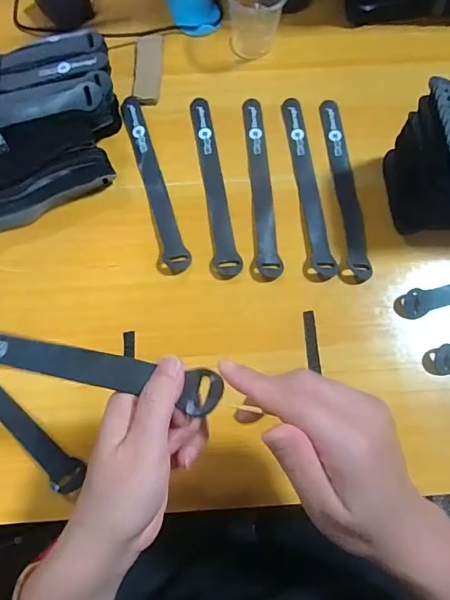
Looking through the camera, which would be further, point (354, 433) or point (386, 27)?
point (386, 27)

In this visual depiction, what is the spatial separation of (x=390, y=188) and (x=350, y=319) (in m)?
0.141

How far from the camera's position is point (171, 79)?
0.482m

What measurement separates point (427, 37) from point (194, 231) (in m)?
0.370

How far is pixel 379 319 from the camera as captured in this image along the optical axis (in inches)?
15.39

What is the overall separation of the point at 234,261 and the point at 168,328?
88mm

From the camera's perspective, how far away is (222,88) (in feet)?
1.581

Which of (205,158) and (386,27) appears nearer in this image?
(205,158)

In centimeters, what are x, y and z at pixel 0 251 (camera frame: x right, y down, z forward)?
(-21.4, -4.7, 40.8)

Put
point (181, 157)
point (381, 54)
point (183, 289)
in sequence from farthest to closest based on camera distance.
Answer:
point (381, 54), point (181, 157), point (183, 289)

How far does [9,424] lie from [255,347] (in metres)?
0.219

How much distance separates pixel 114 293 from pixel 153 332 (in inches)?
2.02

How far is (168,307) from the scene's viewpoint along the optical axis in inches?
15.56

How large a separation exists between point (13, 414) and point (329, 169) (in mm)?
377

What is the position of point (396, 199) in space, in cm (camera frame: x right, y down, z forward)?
(16.5, -9.6, 41.2)

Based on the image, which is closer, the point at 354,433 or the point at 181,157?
the point at 354,433

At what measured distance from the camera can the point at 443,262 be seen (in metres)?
0.409

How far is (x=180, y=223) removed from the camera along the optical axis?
16.45 inches

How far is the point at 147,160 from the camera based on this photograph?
44.3cm

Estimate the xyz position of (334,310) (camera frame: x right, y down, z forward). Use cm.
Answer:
(10.0, 1.0, 39.2)

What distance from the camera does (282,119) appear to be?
463 millimetres

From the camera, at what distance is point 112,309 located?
15.39 inches

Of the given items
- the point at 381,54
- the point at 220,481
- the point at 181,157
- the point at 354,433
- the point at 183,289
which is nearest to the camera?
the point at 354,433
